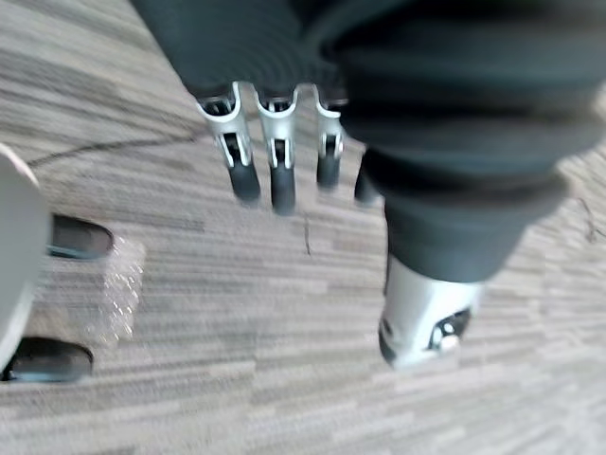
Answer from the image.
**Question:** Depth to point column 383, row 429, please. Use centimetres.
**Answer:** 86.9

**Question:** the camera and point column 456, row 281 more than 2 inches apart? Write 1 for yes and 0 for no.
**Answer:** 1

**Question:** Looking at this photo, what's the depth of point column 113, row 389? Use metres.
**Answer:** 0.518

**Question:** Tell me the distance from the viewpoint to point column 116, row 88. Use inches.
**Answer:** 20.6

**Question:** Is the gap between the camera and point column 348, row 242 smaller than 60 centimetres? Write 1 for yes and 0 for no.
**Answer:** 0

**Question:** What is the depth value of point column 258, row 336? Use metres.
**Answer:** 0.661

